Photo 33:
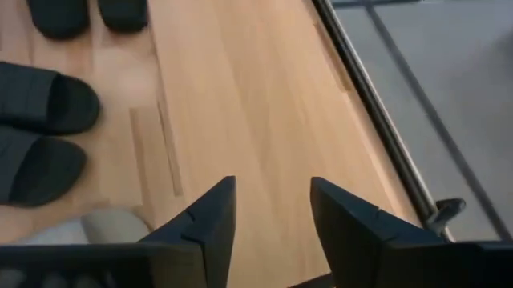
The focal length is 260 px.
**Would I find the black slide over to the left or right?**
left

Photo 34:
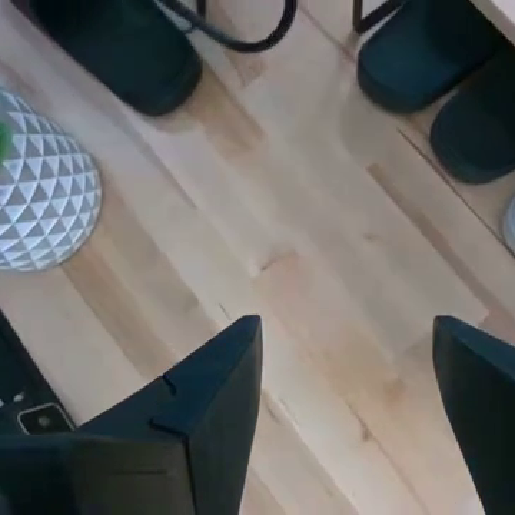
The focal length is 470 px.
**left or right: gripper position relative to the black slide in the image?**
left

